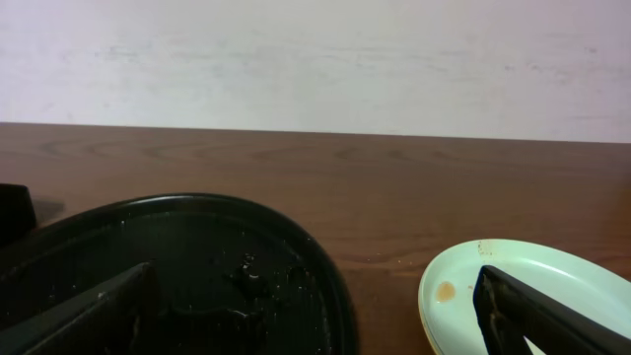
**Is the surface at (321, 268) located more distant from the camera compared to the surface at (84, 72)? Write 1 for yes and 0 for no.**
0

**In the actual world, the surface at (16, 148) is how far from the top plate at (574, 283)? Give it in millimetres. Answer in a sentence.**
A straight line from the surface at (16, 148) to the top plate at (574, 283) would be 873 mm long.

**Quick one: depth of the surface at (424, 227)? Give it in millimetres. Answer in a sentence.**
The camera is separated from the surface at (424, 227) by 393 mm.

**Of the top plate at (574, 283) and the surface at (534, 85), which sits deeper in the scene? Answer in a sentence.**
Of the top plate at (574, 283) and the surface at (534, 85), the one with the larger depth is the surface at (534, 85).

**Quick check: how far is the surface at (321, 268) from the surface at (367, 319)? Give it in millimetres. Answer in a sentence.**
Going straight from the surface at (321, 268) to the surface at (367, 319) covers 65 mm.

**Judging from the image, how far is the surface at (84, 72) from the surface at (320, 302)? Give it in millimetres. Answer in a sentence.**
The straight-line distance between the surface at (84, 72) and the surface at (320, 302) is 613 mm.

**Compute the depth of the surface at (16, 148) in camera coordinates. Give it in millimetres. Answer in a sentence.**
Measured from the camera, the surface at (16, 148) is 598 mm away.

